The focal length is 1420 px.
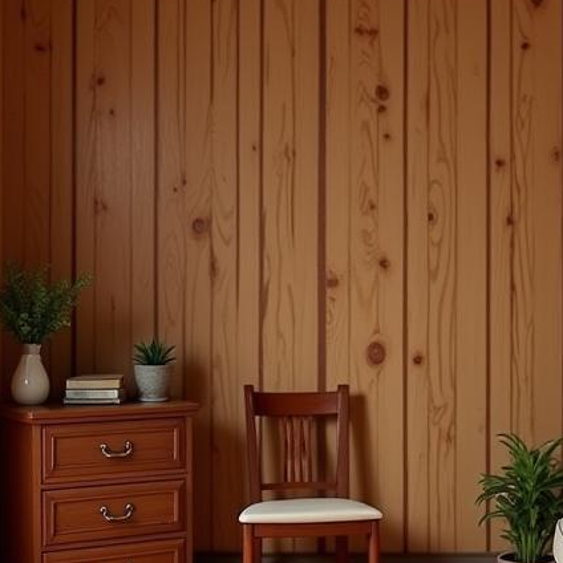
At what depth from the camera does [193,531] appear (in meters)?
5.03

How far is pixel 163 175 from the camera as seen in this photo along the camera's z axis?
5.16 metres

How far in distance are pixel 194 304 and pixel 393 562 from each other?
1174mm

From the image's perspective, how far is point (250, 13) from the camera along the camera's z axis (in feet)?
16.9

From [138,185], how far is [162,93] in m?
0.34

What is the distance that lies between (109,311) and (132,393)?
12.2 inches

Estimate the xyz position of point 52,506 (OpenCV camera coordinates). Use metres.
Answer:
(-0.73, 0.73, 4.62)

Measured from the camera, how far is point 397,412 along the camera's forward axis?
5092 mm

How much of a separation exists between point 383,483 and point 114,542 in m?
1.00

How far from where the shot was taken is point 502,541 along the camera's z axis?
16.6 ft

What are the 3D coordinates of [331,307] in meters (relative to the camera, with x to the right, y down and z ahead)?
(0.18, 0.09, 5.12)

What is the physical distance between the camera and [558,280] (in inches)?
199

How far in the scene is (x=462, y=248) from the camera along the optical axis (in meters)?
5.08

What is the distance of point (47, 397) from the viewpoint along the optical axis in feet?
16.3

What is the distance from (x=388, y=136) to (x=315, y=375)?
0.90 metres

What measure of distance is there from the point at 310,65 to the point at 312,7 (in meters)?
0.21

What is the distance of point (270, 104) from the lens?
5135 mm

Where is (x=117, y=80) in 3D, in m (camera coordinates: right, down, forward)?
(-0.58, -0.72, 5.18)
